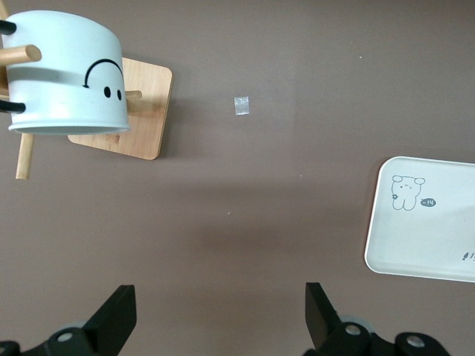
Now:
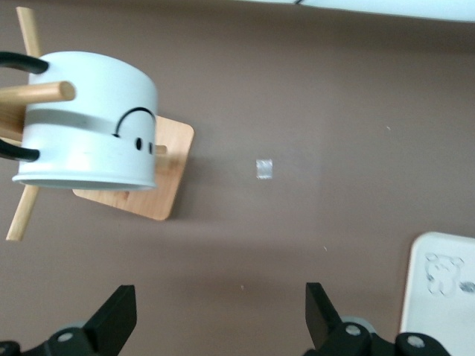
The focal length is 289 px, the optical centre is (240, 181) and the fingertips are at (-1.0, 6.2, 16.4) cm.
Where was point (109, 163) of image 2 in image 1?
[83, 110]
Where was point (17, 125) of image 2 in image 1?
[3, 82]
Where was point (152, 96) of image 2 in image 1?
[113, 47]
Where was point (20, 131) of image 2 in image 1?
[6, 87]
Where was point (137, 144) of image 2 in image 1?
[106, 92]
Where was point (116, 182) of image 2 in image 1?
[92, 125]
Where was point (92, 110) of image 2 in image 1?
[61, 65]
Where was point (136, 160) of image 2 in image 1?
[107, 106]
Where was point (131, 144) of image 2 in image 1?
[100, 93]
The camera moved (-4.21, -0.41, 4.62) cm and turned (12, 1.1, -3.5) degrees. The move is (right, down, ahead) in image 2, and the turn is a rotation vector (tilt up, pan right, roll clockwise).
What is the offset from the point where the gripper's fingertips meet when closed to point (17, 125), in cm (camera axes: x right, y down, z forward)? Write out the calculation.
Match in image 1: (3, 82)
Lens distortion: small
With the camera's turn undone = (3, 82) rotated by (-12, -1.1, 3.5) degrees = (11, 131)
Parallax in x = 11 - 17 = -6 px, too small to triangulate
Estimated depth ≈ 19.0 cm
Right of the camera = (x - centre x) × depth / focal length = (17 - 240) × 19.0 / 289 = -14.7 cm
Down from the camera = (y - centre y) × depth / focal length = (125 - 181) × 19.0 / 289 = -3.7 cm
Offset = (right, down, depth) - fingertips = (-14.7, -3.7, 19.0) - (-1.0, 6.2, 16.4) = (-13.7, -9.9, 2.6) cm
Between the fingers? no
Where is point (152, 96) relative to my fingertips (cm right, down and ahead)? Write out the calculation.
Match in image 1: (113, 47)
Lens distortion: small
With the camera's turn undone = (113, 47) rotated by (-12, -1.1, 3.5) degrees = (122, 107)
Parallax in x = 122 - 152 = -30 px
Pixels from centre = 122 - 240 = -118 px
Depth = (focal length × move right - pixels from centre × move ahead) / parallax = (289 × (-4.21) - (-118) × 4.62) / (-30) = (-1216.69 - (-545.16)) / (-30) = -671.53 / (-30) = 22.4 cm
Right of the camera = (x - centre x) × depth / focal length = (152 - 240) × 22.4 / 289 = -6.8 cm
Down from the camera = (y - centre y) × depth / focal length = (96 - 181) × 22.4 / 289 = -6.6 cm
Offset = (right, down, depth) - fingertips = (-6.8, -6.6, 22.4) - (-1.0, 6.2, 16.4) = (-5.8, -12.8, 6.0) cm
Between the fingers? no
